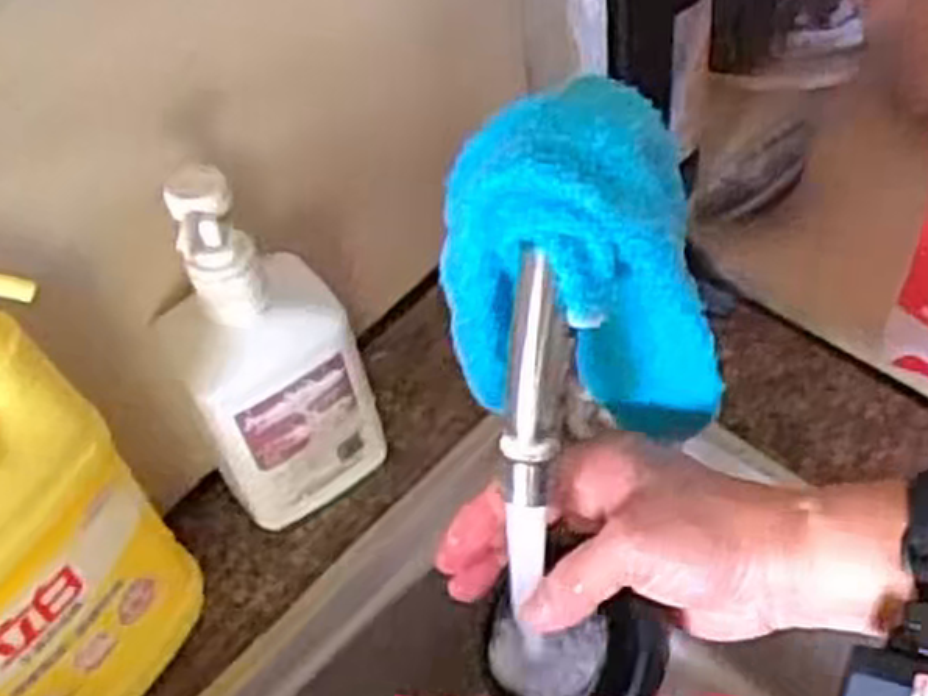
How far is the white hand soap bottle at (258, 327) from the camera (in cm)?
54.9
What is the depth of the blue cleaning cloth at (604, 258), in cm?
40.9
